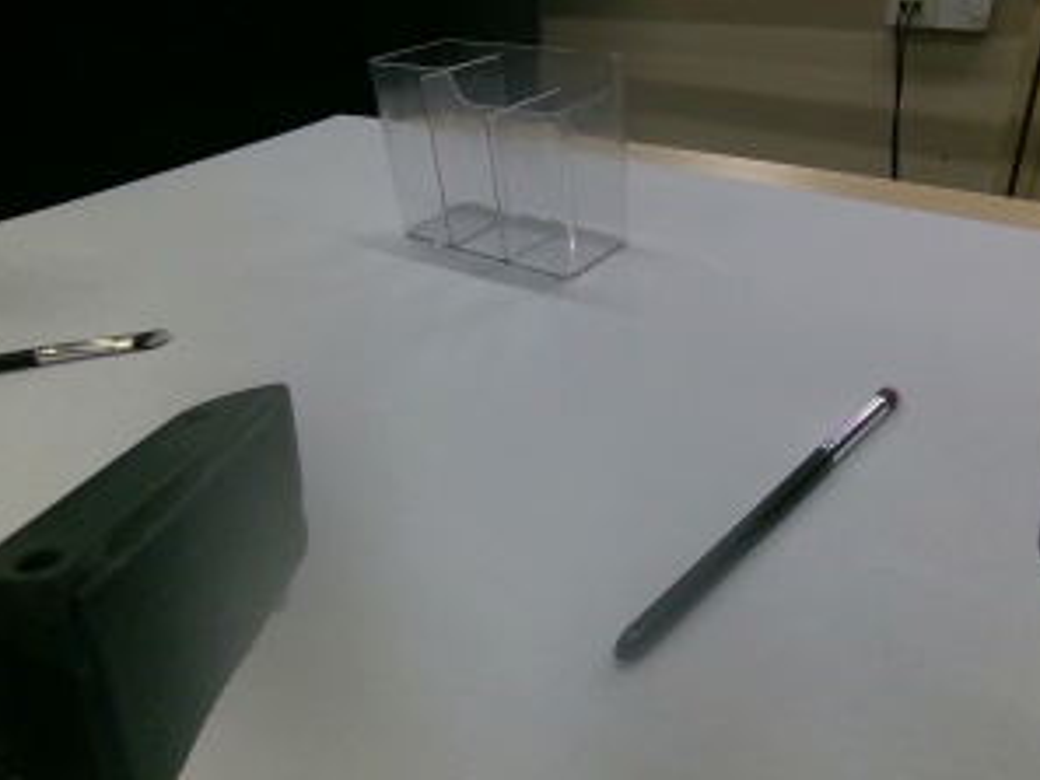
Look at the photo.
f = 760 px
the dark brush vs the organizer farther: The organizer
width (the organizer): 13.1 cm
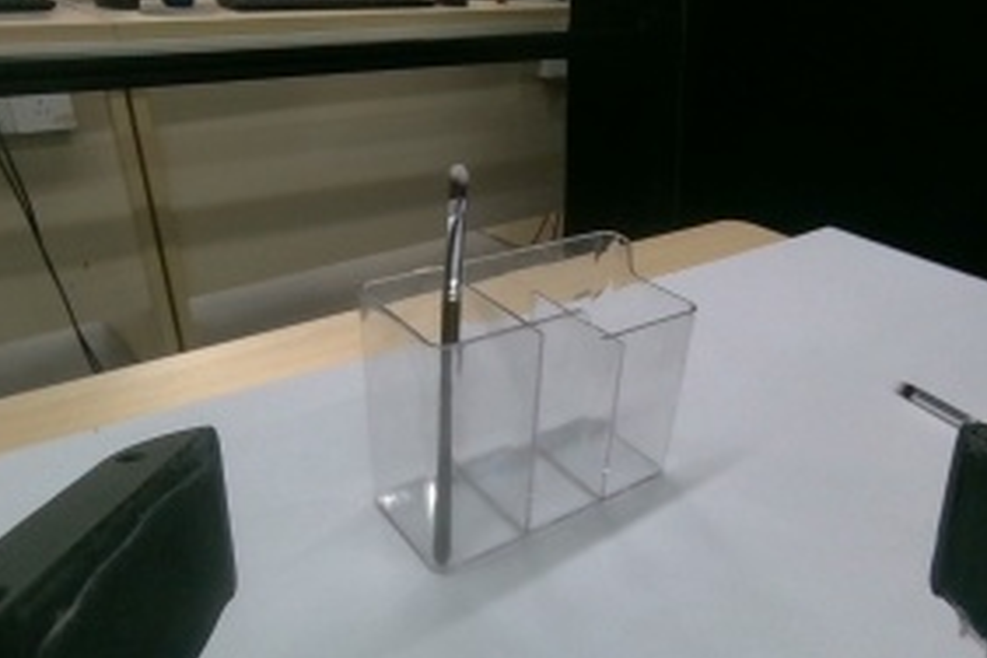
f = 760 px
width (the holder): 13.4 cm
